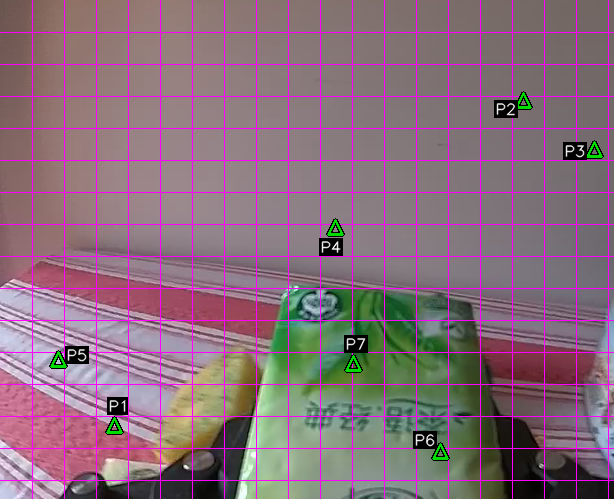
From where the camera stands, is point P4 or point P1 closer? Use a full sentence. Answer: Of the two, point P4 and point P1, the one nearest the camera is point P1.
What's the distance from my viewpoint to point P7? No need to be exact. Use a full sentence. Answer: Along the camera's viewing axis, point P7 is 4 in out.
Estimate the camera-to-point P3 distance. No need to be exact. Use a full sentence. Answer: The distance between the lens and point P3 is 12 in.
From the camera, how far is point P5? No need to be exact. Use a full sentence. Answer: Relative to the camera, point P5 sits at a depth of 11 in.
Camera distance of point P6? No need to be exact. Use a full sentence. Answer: The camera is separated from point P6 by 3 in.
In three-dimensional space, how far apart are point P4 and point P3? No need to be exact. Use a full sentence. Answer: distance from point P4 to point P3 is roughly 11 in
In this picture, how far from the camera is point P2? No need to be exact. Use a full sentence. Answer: Relative to the camera, point P2 sits at a depth of 12 in.
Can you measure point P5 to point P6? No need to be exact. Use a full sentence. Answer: The distance separating point P5 and point P6 is roughly 13 in.
